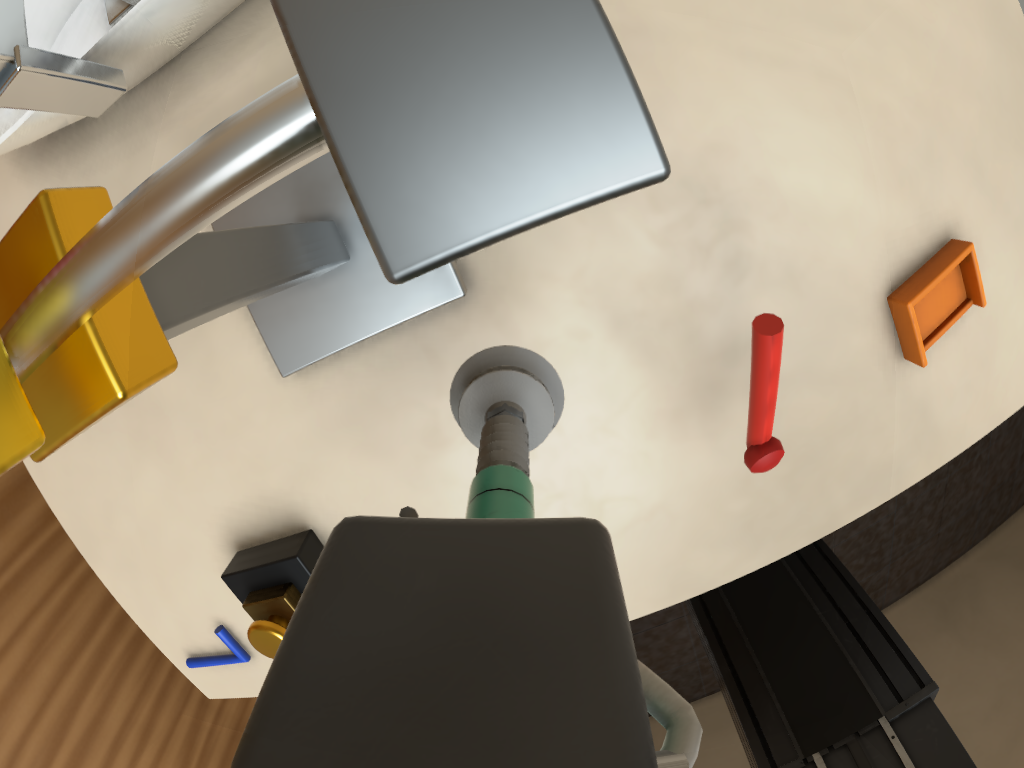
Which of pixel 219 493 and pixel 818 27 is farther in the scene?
pixel 219 493

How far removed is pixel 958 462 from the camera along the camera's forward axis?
1.34 metres

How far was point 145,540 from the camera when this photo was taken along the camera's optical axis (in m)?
0.33

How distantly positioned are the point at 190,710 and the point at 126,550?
25.93 inches

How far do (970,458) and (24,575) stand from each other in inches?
109.42

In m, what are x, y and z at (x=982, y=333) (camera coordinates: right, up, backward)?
(0.403, 0.043, -0.278)

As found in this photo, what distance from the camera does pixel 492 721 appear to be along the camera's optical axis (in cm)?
2.9

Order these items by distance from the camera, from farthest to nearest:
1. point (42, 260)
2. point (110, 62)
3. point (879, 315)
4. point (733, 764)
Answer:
point (733, 764) > point (879, 315) > point (110, 62) > point (42, 260)

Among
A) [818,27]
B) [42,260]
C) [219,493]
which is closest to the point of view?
[42,260]

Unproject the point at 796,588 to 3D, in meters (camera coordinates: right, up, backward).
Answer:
(0.476, -0.342, -0.672)

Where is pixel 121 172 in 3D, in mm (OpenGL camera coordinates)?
(-258, 140, -229)

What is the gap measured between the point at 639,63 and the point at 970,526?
2525mm

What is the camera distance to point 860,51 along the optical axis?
0.21 meters

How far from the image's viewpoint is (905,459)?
0.32 meters

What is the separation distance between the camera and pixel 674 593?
1.135 feet

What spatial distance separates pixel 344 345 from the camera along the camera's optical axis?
259 mm

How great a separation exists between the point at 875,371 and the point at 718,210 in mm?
175

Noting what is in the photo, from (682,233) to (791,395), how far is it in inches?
5.31

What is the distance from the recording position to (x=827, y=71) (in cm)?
21.9

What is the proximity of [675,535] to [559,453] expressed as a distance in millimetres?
112

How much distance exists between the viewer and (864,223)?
9.92 inches

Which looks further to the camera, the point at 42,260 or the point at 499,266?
the point at 499,266

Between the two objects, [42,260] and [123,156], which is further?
[123,156]
